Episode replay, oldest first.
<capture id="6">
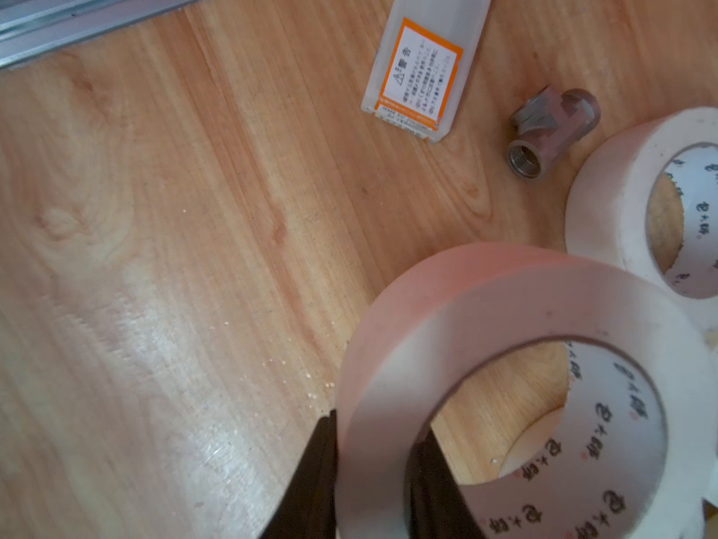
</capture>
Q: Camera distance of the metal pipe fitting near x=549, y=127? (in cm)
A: 15.8
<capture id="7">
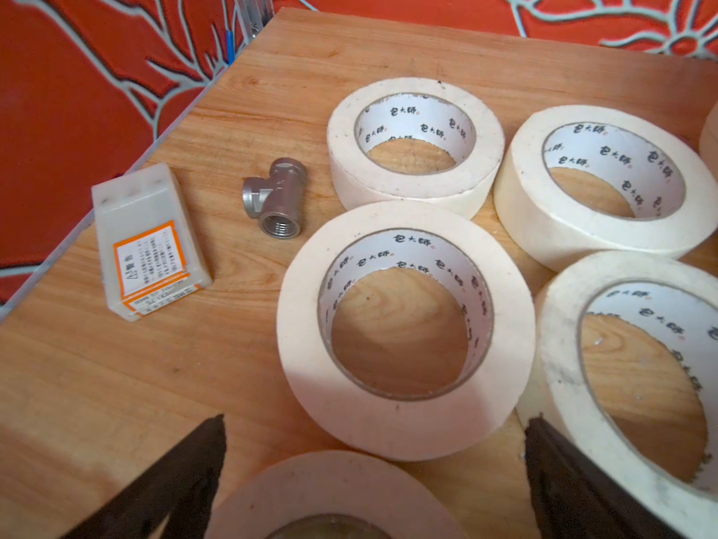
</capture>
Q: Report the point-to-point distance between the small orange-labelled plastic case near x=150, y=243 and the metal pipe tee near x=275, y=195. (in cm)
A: 7.7
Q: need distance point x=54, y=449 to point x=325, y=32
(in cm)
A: 39.6
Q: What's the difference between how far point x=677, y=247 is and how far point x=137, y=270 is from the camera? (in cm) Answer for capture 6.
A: 4.7
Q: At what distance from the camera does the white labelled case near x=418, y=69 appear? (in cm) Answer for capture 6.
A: 15.0
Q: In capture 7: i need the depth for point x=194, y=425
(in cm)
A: 15.1
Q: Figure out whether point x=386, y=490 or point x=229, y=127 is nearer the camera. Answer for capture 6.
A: point x=386, y=490
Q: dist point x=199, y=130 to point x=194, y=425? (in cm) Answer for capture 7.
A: 21.8
